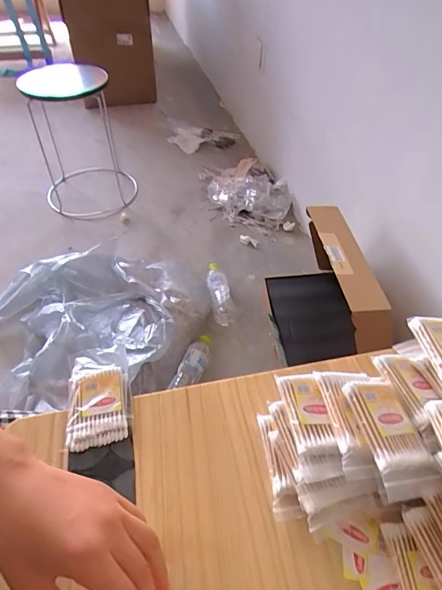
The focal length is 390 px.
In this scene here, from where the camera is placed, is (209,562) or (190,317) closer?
(209,562)

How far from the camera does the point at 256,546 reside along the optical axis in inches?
13.04

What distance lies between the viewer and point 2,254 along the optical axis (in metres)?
1.415

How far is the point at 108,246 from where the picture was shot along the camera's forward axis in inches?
45.92

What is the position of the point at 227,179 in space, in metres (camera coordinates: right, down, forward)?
(0.028, -0.463, 1.576)

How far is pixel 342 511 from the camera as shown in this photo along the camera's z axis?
0.343m

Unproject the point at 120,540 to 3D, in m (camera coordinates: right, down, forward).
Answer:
(-0.070, 0.172, 0.275)

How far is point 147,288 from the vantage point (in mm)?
1075

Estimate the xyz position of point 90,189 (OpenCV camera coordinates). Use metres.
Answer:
(-0.530, -0.429, 1.595)

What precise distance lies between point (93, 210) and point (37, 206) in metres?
0.236

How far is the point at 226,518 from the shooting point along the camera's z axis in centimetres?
34.6

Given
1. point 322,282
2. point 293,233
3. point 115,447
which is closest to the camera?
point 115,447

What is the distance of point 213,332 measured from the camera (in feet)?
3.721

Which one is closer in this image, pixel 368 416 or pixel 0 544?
pixel 0 544

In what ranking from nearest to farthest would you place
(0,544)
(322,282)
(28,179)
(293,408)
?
(0,544)
(293,408)
(322,282)
(28,179)

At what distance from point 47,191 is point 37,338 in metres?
0.772

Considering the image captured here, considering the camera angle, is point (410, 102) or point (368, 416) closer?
point (368, 416)

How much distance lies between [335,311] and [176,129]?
135.9 centimetres

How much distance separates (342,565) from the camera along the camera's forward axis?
0.326m

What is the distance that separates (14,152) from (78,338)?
122.7 cm

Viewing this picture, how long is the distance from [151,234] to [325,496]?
121.9cm

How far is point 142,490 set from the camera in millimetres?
361

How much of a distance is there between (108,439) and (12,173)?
1608mm
